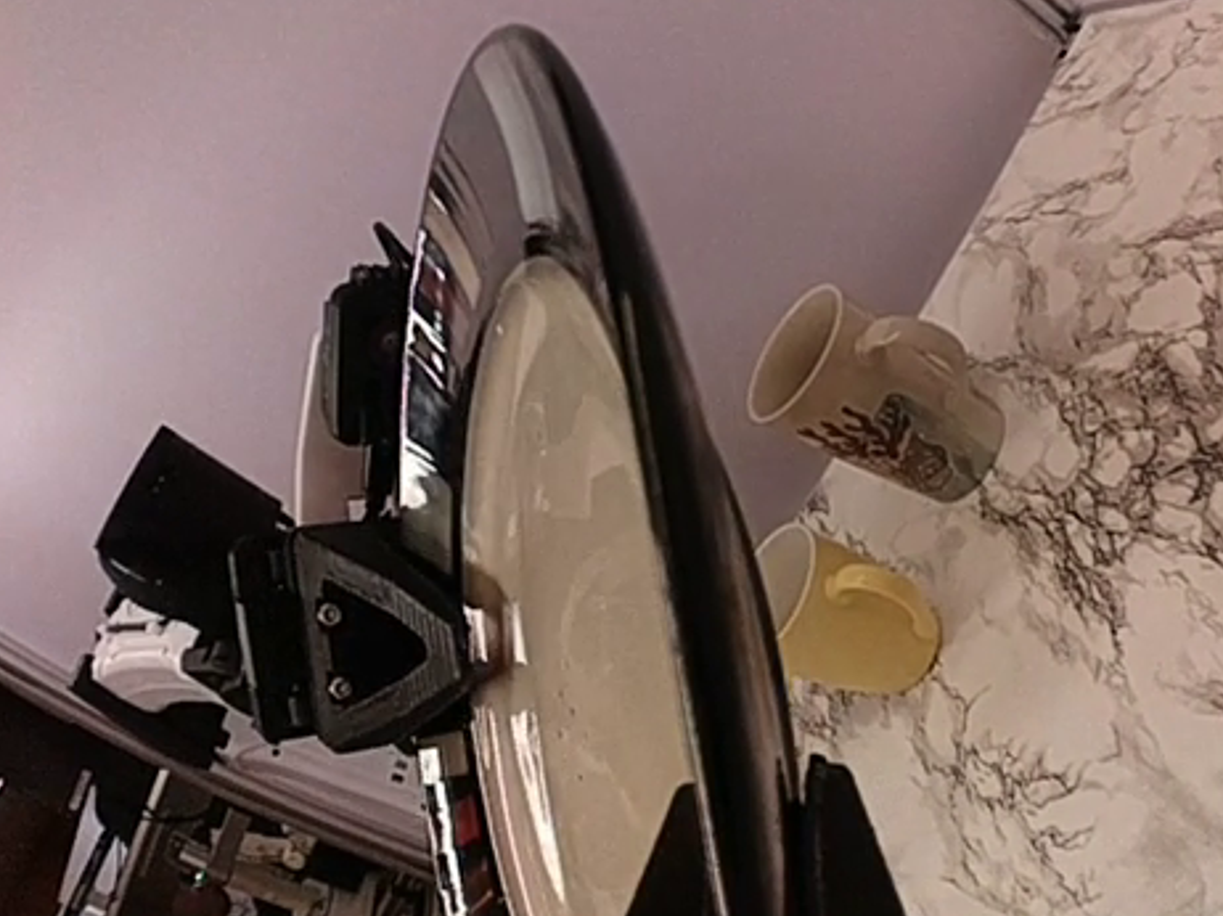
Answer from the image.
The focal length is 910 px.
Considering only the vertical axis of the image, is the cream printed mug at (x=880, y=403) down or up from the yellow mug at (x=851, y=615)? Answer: up
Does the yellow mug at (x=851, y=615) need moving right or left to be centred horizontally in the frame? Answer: left
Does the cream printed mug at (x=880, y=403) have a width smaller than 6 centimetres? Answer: No
